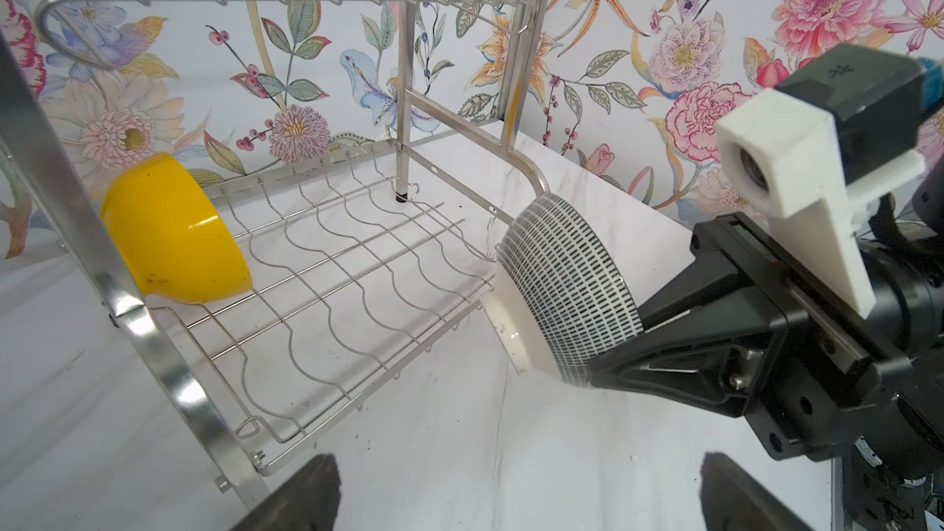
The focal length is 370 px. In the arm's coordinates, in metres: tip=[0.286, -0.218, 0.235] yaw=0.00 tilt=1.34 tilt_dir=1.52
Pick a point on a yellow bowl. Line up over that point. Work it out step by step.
Yellow bowl: pixel (161, 219)
Where the gripper would land: below the image
Gap right in the image ≈ -0.218 m
Gap up in the image ≈ 0.168 m
Image right, in the arm's axes = (cos(yaw), sin(yaw)) = (cos(0.00), sin(0.00)) = (1.000, 0.000)
Image up, in the arm's axes = (-sin(yaw), cos(yaw)) = (0.000, 1.000)
Move = gap right × image right + gap up × image up = -0.218 × (1.000, 0.000) + 0.168 × (0.000, 1.000) = (-0.218, 0.168) m
Goal = tip + move = (0.286, -0.218) + (-0.218, 0.168) = (0.068, -0.050) m
Length of the move = √((-0.218)² + 0.168²) = 0.275 m
Lined up to begin with (within 0.02 m)? 0.275 ≥ 0.02, so no
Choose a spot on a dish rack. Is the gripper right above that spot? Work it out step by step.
Dish rack: pixel (372, 269)
Where the gripper would land: below the image
Gap right in the image ≈ -0.124 m
Gap up in the image ≈ 0.293 m
Image right, in the arm's axes = (cos(yaw), sin(yaw)) = (cos(0.00), sin(0.00)) = (1.000, 0.000)
Image up, in the arm's axes = (-sin(yaw), cos(yaw)) = (0.000, 1.000)
Move = gap right × image right + gap up × image up = -0.124 × (1.000, 0.000) + 0.293 × (0.000, 1.000) = (-0.124, 0.293) m
Goal = tip + move = (0.286, -0.218) + (-0.124, 0.293) = (0.162, 0.075) m
Length of the move = √((-0.124)² + 0.293²) = 0.318 m
Lined up (within 0.02 m)? 0.318 ≥ 0.02, so no
